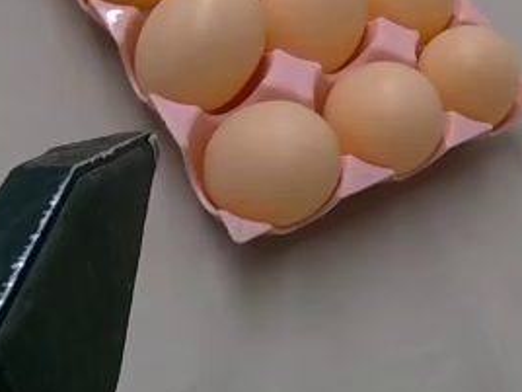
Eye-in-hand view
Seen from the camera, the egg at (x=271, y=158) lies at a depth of 9.0 inches.
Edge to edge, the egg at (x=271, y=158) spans 1.7 inches.
